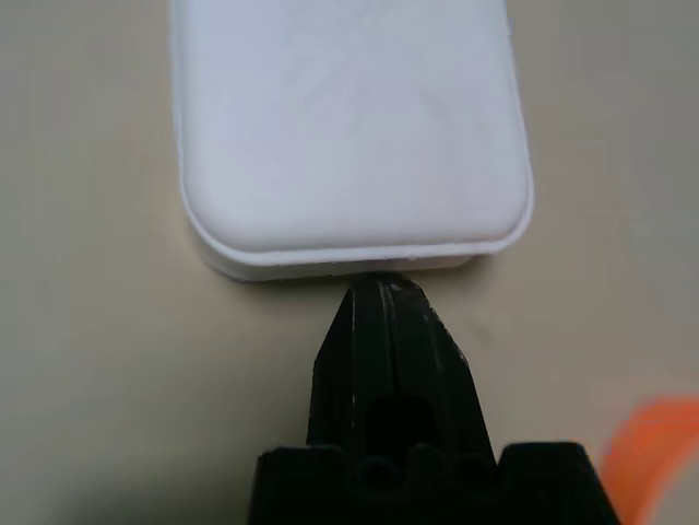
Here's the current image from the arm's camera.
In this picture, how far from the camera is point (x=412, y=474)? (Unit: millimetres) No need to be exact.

61 millimeters

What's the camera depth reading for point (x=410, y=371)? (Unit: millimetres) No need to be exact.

81 millimeters

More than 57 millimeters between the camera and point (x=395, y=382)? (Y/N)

Y

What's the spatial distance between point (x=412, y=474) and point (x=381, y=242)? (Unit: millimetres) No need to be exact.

66 millimeters

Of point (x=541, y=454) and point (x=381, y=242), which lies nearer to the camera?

point (x=541, y=454)

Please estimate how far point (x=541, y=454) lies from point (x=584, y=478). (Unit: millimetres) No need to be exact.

6 millimeters

